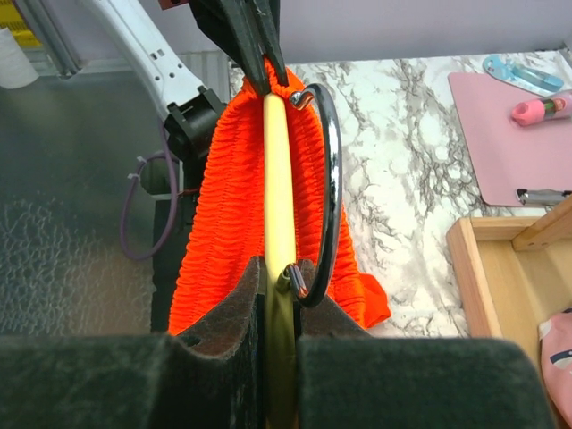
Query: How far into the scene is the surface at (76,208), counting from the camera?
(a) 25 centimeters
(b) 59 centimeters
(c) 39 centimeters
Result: b
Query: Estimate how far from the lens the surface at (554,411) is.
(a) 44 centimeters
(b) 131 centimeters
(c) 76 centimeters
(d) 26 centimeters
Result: a
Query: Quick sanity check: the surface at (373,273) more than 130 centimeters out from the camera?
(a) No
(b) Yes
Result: a
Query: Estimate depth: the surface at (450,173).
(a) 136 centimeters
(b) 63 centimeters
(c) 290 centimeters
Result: b
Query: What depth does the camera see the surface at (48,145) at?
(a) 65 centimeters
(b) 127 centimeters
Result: a
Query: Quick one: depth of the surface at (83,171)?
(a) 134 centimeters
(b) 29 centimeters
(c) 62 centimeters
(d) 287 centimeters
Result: c
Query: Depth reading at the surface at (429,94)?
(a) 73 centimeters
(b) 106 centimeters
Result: a
